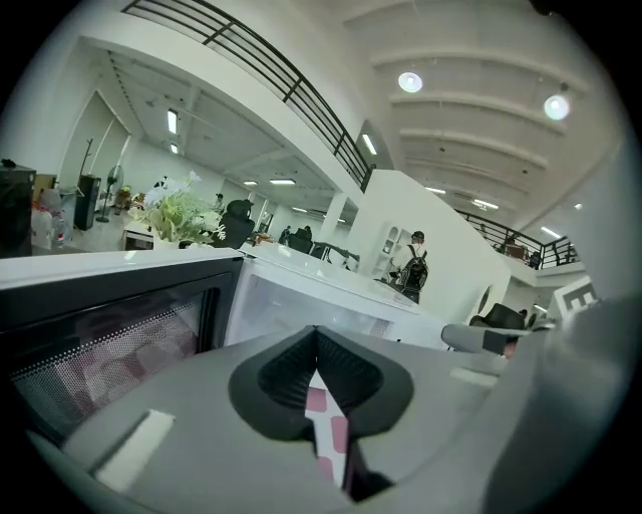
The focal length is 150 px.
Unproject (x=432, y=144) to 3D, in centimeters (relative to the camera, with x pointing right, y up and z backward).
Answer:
(322.2, 316.0, -309.3)

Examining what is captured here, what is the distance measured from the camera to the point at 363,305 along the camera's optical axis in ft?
0.744

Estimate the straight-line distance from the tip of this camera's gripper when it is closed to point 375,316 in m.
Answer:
0.156

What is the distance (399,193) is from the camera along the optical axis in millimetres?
3147

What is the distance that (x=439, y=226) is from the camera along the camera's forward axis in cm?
268.4

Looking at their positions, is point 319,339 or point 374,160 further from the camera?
point 374,160

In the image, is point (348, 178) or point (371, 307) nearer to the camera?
point (371, 307)

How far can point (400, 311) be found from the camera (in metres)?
0.233

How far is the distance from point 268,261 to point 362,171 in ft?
13.814

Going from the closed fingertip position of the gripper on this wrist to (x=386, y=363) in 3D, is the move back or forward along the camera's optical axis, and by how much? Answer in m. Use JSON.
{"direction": "back", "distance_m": 0.051}

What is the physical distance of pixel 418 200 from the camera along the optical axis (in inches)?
115.22

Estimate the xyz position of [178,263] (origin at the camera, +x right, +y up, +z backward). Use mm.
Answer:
(-120, -7, -103)

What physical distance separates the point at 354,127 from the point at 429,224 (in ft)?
8.873

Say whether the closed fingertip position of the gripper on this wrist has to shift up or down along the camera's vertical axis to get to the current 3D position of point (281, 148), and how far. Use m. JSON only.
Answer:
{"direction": "up", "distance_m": 1.877}

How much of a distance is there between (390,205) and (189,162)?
518.0cm

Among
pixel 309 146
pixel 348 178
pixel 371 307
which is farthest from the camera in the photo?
pixel 348 178

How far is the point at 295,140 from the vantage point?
1.913 m

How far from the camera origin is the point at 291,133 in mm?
1821

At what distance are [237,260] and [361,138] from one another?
4360 mm

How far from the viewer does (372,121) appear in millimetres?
2906

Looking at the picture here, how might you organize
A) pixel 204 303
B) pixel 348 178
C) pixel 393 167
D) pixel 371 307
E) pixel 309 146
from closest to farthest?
1. pixel 204 303
2. pixel 371 307
3. pixel 309 146
4. pixel 348 178
5. pixel 393 167

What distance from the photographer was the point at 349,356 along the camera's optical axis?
0.245 ft

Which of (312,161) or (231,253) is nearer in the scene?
(231,253)

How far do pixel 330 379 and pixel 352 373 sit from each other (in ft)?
0.094

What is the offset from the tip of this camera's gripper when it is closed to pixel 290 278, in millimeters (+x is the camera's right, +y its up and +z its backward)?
(-48, 21, -104)

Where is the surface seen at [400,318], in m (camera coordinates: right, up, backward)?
(0.143, -0.110, -0.235)

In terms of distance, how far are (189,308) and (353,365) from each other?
0.656 feet
